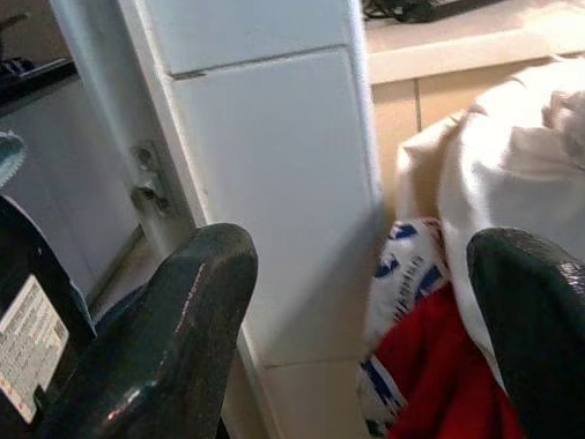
Input: hey which is further back, the white tiled pillar at (261, 133) or pixel (476, 183)
Output: the white tiled pillar at (261, 133)
Input: hey which is further back, the red garment at (446, 409) or pixel (118, 80)
Output: pixel (118, 80)
Input: hey which is further back, pixel (407, 352) or pixel (533, 403)
Output: pixel (407, 352)
Input: hey which is further back, pixel (502, 35) or pixel (430, 411)
Output: pixel (502, 35)
Input: Looking at this photo, what's the depth of pixel (578, 291)?
Output: about 66 millimetres
Input: Between the white tiled pillar at (261, 133) and the red garment at (446, 409), what's the distance?
Output: about 208 millimetres
